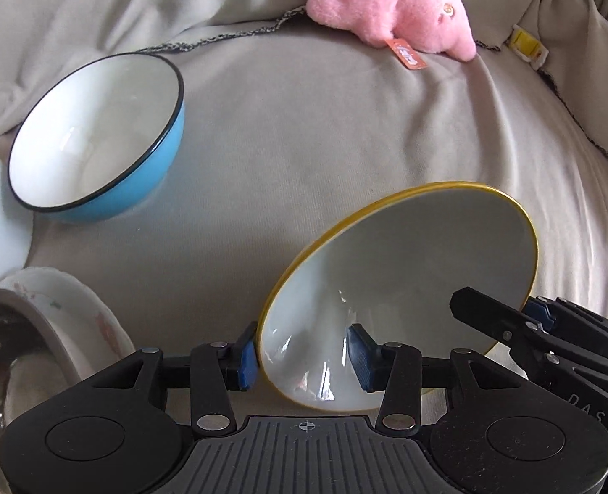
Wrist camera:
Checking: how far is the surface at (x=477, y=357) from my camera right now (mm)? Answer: The surface at (x=477, y=357) appears at a camera distance of 84 millimeters.
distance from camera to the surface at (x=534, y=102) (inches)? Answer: The depth of the surface at (x=534, y=102) is 13.7 inches.
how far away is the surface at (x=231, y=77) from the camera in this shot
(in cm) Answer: Along the camera's viewing axis, the surface at (x=231, y=77) is 26.6 centimeters out.
